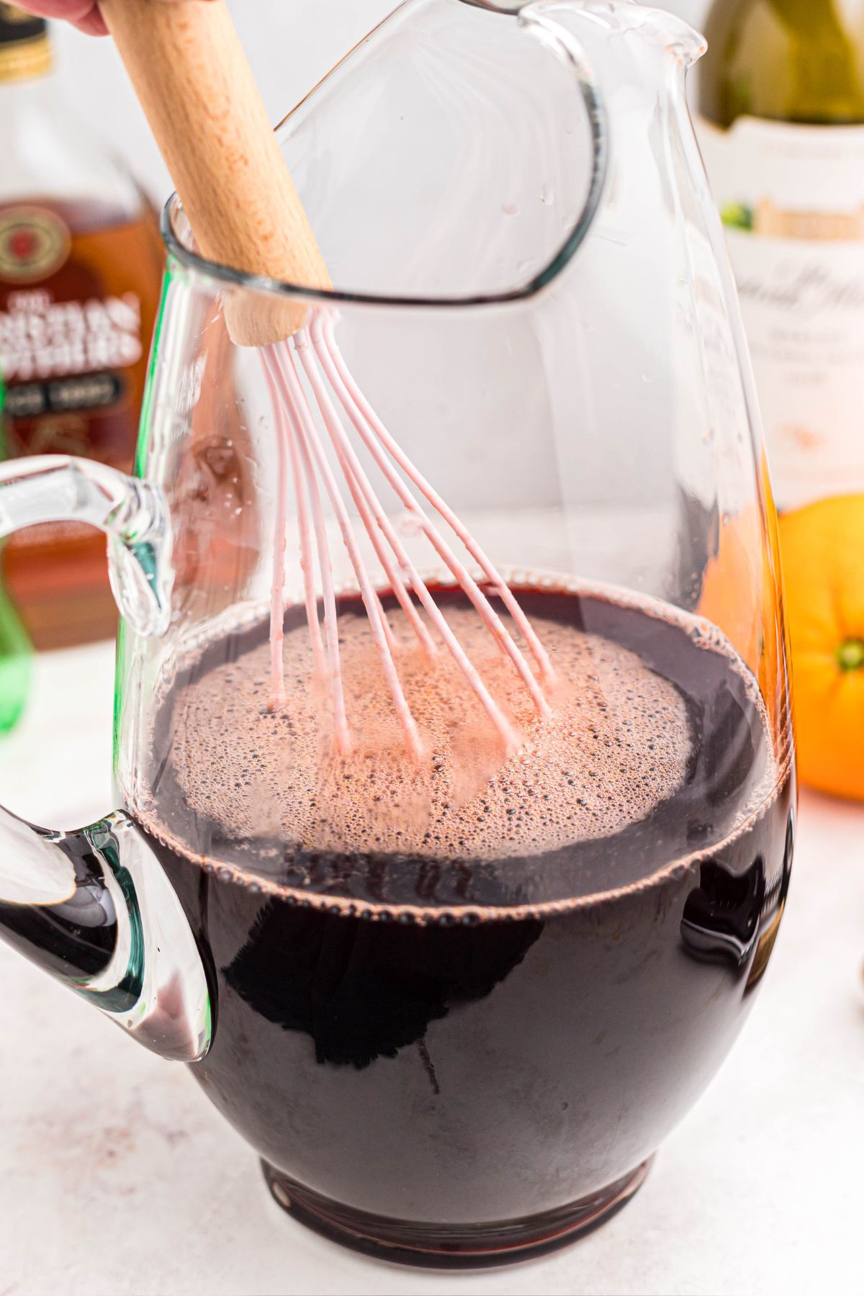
Work out how far the pitcher base is from the camera's viewpoint. (in cm)
51.5 cm.
How far would I have to move to get from the whisk wire at column 354, row 554 to the pitcher base at column 452, row 1237 in a straight line? (in cm)
16.4 cm.
How far does the camera sit from the whisk wire at column 354, row 554? (in cm)
46.5 cm.
Under 20 cm from the camera, the pink whisk at column 382, row 534?
No.
Find the distance between point column 792, row 1091 and the camera. (in cm)
58.6 cm.
What is the distance between the camera and point column 448, row 826? (in cm)
45.9 cm.
Point column 594, row 270 is how far from the camera? (in cm)
46.4 cm.
